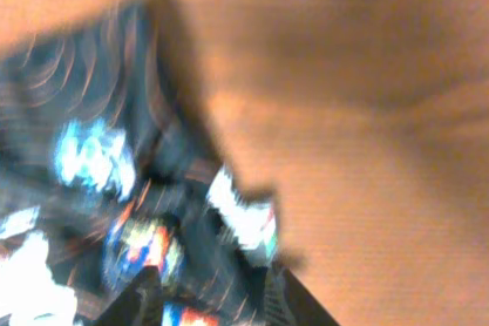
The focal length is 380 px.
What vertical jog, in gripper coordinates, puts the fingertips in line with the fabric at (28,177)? 3.3 cm down
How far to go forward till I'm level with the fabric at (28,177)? 12.3 cm
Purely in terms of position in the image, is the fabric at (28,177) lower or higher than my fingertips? higher
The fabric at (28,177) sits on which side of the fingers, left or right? left
